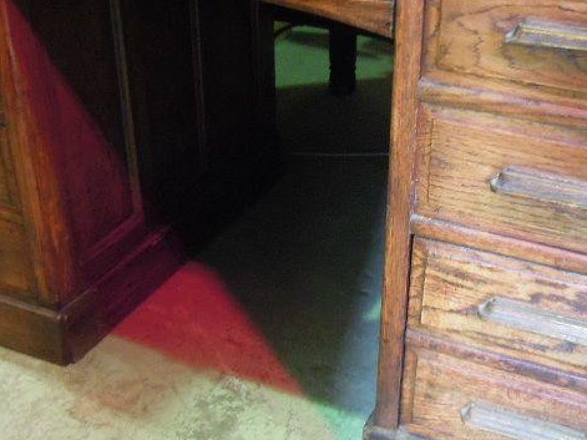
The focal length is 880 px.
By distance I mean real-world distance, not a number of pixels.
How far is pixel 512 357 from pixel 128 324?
31.9 inches

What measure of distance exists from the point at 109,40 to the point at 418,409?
0.79 m

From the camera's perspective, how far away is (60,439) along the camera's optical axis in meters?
1.39

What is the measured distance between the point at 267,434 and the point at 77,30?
71cm

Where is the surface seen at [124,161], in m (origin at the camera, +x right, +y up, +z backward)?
(-0.30, 0.11, -1.61)

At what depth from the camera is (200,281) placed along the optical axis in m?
1.80

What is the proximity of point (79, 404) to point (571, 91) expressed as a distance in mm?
951

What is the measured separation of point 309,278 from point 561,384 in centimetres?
77

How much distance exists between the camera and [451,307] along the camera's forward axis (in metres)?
1.11

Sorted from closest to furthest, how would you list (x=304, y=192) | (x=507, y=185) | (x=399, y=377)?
(x=507, y=185)
(x=399, y=377)
(x=304, y=192)

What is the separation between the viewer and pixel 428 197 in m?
1.05

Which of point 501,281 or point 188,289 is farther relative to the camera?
point 188,289

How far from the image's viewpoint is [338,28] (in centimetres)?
249

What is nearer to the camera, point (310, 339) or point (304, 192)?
point (310, 339)

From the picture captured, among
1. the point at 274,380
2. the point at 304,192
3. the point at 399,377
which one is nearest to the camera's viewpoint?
the point at 399,377

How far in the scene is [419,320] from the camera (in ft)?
3.75

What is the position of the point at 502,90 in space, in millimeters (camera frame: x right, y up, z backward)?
(229, 141, -953)

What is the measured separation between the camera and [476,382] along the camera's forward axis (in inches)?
45.2

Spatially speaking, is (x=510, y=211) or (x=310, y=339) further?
(x=310, y=339)

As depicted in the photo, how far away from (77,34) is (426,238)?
0.69 metres

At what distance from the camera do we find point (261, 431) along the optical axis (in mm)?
1399

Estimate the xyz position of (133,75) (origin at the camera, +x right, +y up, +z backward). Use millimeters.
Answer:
(-277, 252, -1554)

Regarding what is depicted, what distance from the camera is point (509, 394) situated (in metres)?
1.14
